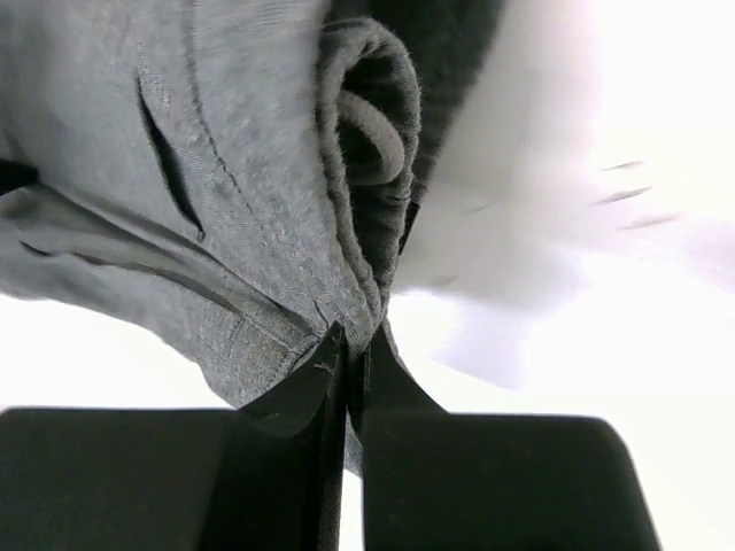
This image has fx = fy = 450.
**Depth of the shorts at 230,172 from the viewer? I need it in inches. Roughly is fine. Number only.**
7

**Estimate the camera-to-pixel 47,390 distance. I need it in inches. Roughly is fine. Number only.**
14

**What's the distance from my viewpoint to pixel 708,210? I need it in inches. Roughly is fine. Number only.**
6

